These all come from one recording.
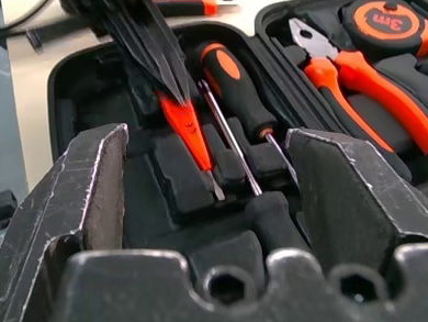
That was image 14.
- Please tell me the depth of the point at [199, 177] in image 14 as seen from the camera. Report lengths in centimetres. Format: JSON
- {"answer_cm": 23.3}
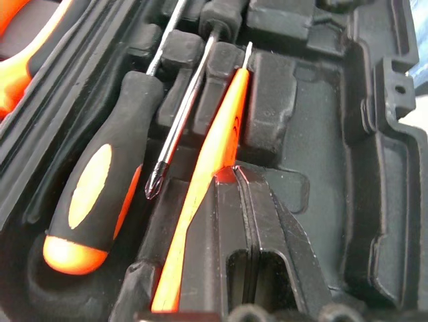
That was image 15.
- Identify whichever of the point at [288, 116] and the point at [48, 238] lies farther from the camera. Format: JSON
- {"answer": "point at [288, 116]"}
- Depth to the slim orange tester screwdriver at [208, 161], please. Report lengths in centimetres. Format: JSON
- {"answer_cm": 10.1}
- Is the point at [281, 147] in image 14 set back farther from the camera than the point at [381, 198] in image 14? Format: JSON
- {"answer": true}
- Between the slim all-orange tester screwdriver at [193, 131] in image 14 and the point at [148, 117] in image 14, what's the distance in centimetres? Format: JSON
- {"answer_cm": 3.5}
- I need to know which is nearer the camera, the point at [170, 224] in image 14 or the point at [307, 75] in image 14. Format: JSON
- {"answer": "point at [170, 224] in image 14"}
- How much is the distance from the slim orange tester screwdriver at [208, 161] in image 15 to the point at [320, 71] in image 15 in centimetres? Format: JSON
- {"answer_cm": 9.1}
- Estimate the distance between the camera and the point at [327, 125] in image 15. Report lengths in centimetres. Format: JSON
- {"answer_cm": 13.3}
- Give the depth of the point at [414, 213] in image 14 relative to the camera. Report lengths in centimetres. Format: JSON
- {"answer_cm": 7.0}
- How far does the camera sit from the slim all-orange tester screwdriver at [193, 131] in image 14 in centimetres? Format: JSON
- {"answer_cm": 25.4}
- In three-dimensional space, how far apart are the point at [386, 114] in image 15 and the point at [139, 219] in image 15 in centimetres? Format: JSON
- {"answer_cm": 11.0}
